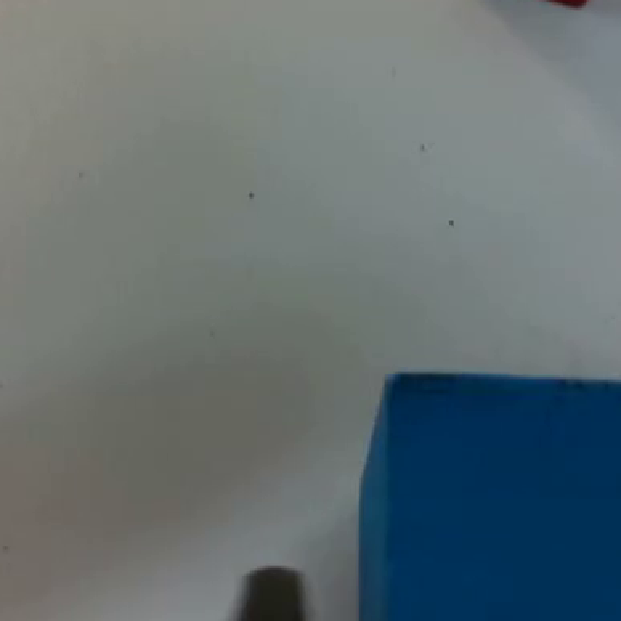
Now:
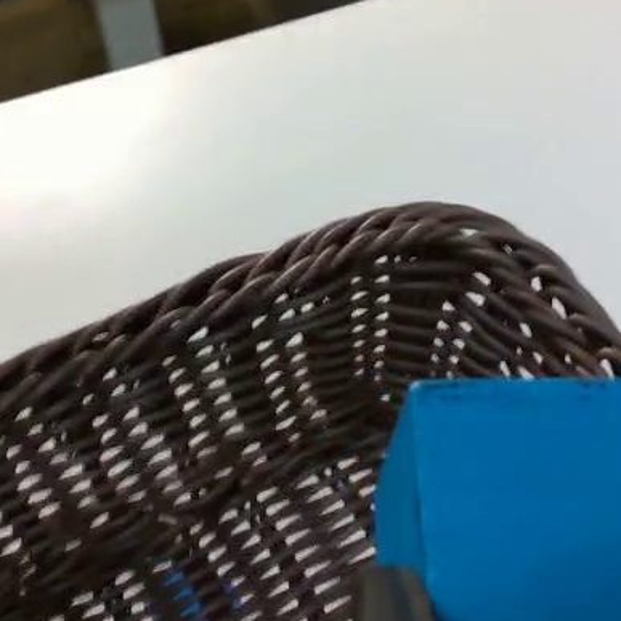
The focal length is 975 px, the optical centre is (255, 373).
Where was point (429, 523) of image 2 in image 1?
moved
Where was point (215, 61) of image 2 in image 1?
out of view
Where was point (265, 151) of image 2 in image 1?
out of view
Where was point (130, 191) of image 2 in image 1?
out of view
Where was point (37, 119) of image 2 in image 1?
out of view
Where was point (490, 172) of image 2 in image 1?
out of view
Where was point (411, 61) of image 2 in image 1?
out of view
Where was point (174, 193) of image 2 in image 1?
out of view
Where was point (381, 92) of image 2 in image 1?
out of view
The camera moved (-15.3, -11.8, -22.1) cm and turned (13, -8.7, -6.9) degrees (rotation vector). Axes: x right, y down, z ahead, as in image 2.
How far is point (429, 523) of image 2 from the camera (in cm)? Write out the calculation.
In image 1: it moved, so can't triangulate
Depth by eye ≈ 10.3 cm
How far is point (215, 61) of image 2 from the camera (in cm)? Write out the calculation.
In image 1: out of view, so can't triangulate
Depth by eye ≈ 66.6 cm
